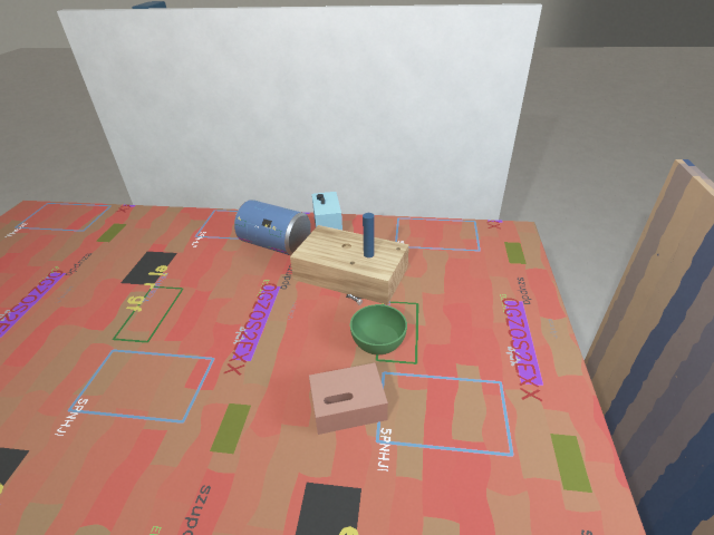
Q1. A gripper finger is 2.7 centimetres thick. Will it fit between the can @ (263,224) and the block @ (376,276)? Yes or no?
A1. No

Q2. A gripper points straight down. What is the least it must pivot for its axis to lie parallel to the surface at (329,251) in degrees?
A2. 90

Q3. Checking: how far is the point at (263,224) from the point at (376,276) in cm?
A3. 21.4

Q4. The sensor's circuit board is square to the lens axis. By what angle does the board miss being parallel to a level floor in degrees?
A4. 52

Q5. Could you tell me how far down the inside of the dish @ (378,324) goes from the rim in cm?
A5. 2.7

